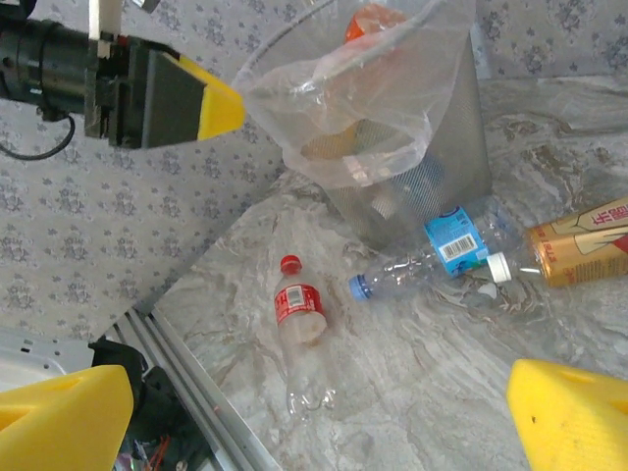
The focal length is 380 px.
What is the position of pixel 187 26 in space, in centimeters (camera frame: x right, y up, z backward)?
(-23.5, 38.5, -69.9)

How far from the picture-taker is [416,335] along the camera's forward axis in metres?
0.436

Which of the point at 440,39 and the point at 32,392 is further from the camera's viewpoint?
the point at 440,39

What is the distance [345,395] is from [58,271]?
0.562m

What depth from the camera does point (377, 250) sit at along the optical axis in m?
0.551

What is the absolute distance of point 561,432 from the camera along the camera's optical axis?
75 millimetres

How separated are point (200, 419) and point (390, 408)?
263 millimetres

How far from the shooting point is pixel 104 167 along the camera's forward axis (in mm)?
678

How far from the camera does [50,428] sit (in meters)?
0.067

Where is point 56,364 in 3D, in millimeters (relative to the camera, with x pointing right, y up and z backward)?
(-274, -136, -401)

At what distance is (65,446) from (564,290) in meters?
0.440

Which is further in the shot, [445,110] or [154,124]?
[445,110]

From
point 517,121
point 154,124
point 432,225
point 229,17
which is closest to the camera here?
point 154,124

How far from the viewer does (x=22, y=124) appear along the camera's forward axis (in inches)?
23.31

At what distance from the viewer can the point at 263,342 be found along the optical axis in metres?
0.539

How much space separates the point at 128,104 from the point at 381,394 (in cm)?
35.8

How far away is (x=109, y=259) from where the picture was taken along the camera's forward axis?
72.4 cm

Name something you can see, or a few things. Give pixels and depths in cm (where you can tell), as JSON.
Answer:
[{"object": "blue-label clear bottle", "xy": [432, 259]}, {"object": "red-label bottle", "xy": [299, 325], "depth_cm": 47.5}]
